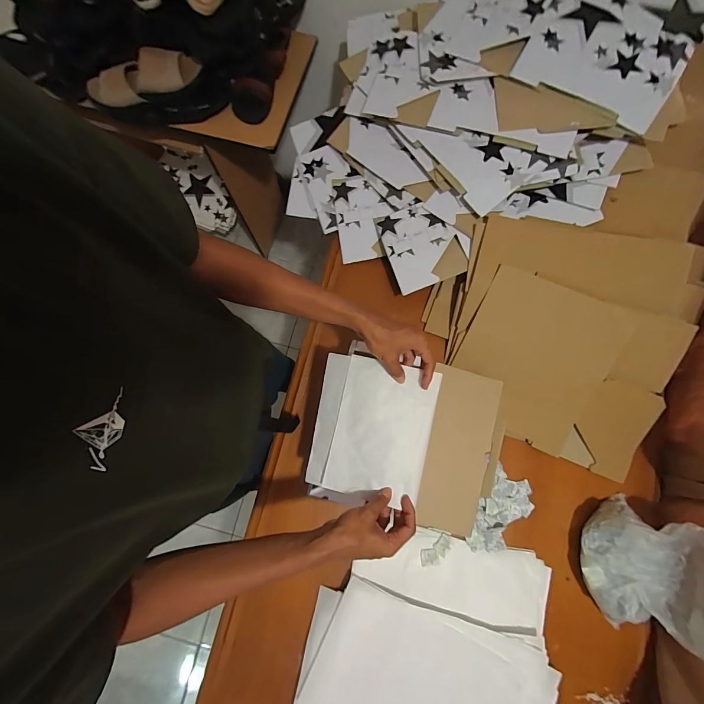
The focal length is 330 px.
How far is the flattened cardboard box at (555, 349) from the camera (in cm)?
65.2
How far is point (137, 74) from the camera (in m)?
0.796
